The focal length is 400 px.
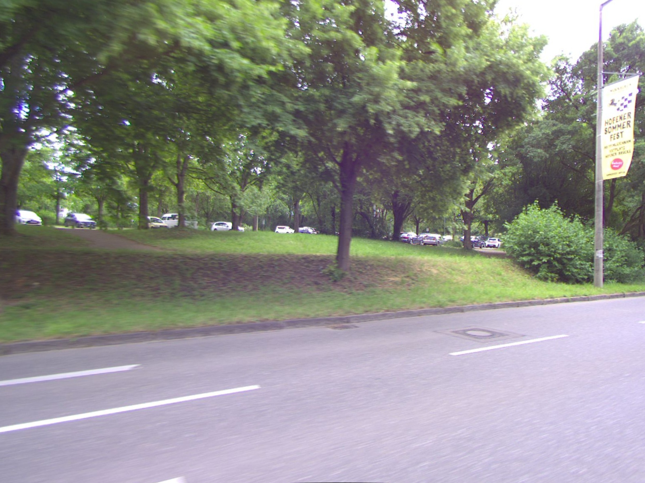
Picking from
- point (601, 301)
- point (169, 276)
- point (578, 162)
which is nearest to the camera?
point (169, 276)

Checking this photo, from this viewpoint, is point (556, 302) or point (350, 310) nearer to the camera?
point (350, 310)

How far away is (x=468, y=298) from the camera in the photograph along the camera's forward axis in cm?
1078

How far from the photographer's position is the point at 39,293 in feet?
28.6

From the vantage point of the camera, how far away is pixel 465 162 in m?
12.6

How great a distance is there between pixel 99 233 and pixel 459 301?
17340 mm

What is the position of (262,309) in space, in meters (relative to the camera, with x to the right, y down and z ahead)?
(-1.22, 1.34, 8.23)

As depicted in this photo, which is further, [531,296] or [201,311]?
[531,296]

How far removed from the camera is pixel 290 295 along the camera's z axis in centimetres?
1038

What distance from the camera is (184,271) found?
11229 mm

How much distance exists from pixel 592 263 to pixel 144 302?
52.0ft

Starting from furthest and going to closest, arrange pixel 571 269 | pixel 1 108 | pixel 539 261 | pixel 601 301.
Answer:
pixel 539 261, pixel 571 269, pixel 601 301, pixel 1 108

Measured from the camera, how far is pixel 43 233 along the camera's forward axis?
17.0 meters

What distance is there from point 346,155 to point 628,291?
39.3 feet

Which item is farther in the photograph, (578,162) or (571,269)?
(578,162)

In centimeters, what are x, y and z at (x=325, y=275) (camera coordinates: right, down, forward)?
(10, 103, 1244)

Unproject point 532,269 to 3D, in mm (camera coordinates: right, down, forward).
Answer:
(9558, 1214, 17538)

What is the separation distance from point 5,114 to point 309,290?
7.39 metres

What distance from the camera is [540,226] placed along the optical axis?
16905 mm

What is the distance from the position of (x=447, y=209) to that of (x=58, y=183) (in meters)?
60.4

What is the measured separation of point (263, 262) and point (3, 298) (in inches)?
259

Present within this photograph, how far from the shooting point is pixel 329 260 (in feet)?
46.2

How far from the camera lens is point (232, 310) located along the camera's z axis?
811cm
